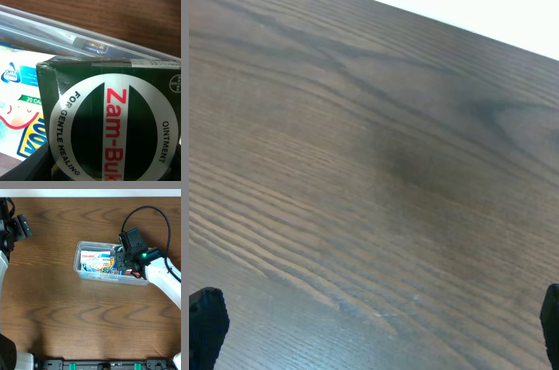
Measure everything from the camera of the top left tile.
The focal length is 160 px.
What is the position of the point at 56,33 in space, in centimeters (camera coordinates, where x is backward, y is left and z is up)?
(-19.6, 3.8, 6.6)

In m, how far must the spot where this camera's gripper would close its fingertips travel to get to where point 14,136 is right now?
0.12

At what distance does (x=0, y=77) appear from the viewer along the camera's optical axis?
147 mm

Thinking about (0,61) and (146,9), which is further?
(146,9)

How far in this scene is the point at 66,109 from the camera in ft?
0.23

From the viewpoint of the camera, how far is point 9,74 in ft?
0.48

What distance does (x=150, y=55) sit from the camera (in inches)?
6.95

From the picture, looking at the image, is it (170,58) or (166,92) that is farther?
(170,58)

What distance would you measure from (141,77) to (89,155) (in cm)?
4.0

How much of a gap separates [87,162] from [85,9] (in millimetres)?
179

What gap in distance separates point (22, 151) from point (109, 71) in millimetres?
143

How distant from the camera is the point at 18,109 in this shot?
0.552ft

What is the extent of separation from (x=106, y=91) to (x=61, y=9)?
0.17m

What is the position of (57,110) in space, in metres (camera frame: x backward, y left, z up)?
(-0.070, 0.013, -0.008)

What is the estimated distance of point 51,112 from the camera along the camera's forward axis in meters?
0.07

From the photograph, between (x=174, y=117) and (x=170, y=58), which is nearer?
(x=174, y=117)

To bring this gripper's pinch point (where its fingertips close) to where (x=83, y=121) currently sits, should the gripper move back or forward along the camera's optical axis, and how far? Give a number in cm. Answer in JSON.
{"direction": "back", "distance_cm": 2.5}

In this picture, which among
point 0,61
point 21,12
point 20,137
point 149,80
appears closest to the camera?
point 149,80

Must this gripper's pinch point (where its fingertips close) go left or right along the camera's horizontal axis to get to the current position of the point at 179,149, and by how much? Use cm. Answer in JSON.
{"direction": "right", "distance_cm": 2.8}

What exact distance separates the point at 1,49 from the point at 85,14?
0.10 m

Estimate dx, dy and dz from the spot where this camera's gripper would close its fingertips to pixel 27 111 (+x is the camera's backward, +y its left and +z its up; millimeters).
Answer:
(-71, 72, 14)

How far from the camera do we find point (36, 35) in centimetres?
20.3

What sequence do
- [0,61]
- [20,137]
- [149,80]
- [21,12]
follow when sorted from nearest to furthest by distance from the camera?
1. [149,80]
2. [0,61]
3. [20,137]
4. [21,12]

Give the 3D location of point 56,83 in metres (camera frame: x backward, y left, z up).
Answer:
(-0.067, 0.013, 0.003)

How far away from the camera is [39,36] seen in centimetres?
20.3

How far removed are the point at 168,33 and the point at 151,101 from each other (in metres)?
0.15

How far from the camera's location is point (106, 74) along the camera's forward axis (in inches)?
2.50
